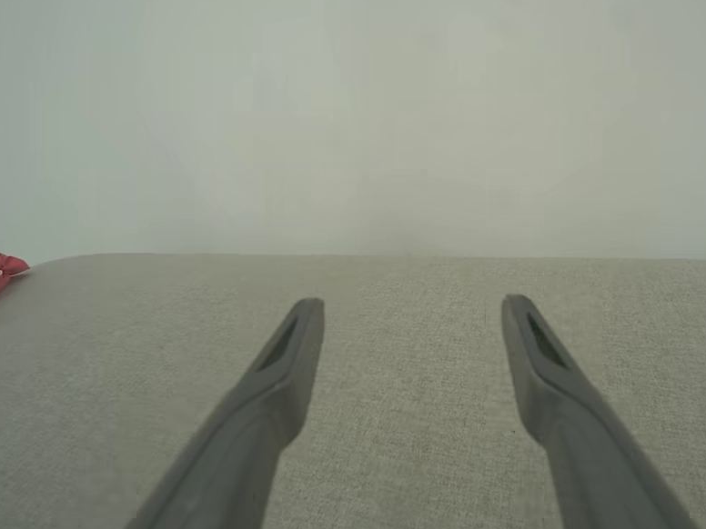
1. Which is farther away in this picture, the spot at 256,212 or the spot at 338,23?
The spot at 256,212.
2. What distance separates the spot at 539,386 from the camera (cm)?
8.1 cm.
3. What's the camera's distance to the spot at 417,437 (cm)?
19.0 cm.
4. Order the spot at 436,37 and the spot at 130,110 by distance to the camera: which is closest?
The spot at 436,37.
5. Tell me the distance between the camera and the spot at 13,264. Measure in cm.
53.5 cm.
